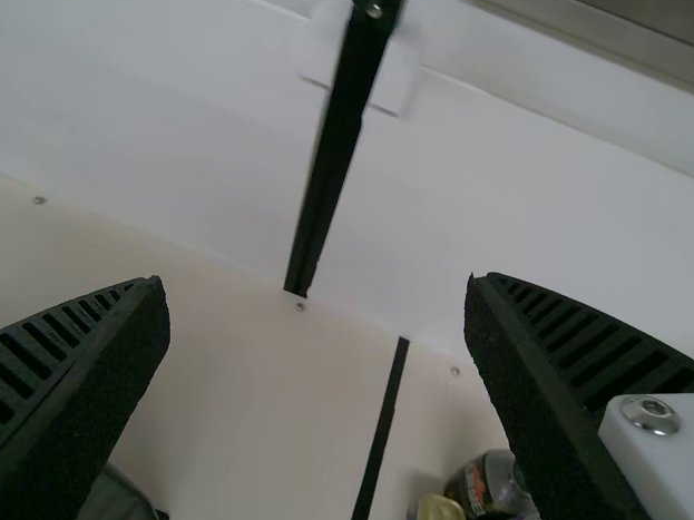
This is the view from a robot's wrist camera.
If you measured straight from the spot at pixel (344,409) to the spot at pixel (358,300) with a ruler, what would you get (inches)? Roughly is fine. I get 6 inches.
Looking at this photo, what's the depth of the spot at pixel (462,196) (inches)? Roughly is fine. 18 inches or so.
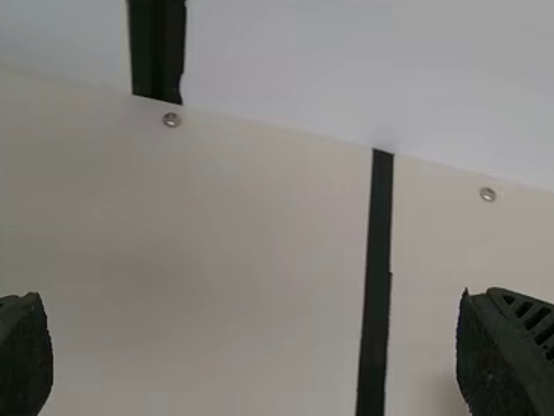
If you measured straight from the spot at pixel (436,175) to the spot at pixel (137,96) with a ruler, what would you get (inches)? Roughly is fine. I get 10 inches.
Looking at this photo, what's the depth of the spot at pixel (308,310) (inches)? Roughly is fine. 15 inches or so.
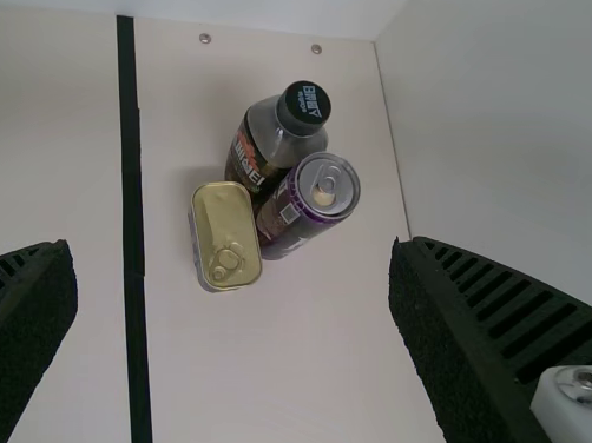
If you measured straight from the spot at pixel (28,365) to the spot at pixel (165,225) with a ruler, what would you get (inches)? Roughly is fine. I get 15 inches.
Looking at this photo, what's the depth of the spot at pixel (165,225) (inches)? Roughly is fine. 18 inches or so.
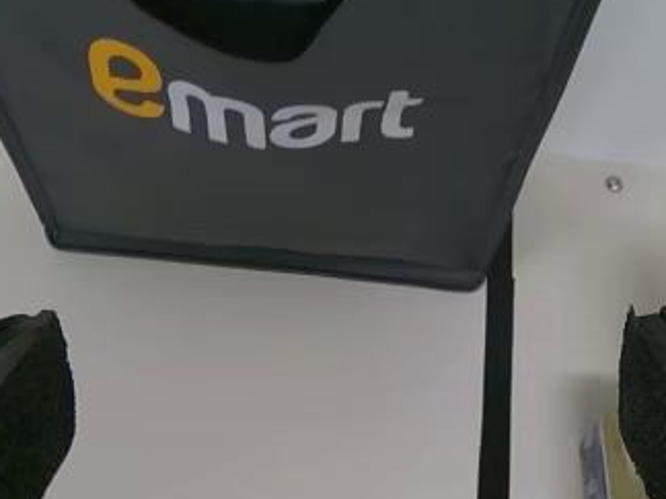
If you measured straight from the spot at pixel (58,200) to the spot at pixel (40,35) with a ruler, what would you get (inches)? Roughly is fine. I get 6 inches.
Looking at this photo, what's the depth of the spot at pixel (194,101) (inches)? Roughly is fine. 15 inches or so.
